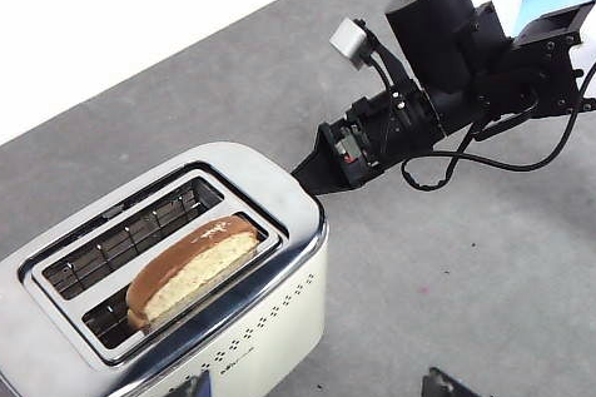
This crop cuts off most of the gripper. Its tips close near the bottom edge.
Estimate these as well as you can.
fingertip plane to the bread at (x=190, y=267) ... 23.5 cm
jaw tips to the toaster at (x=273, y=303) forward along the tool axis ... 27.2 cm
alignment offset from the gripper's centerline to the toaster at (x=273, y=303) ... 3.4 cm left, then 9.7 cm down
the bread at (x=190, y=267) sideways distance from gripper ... 8.4 cm left
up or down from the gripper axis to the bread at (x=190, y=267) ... down
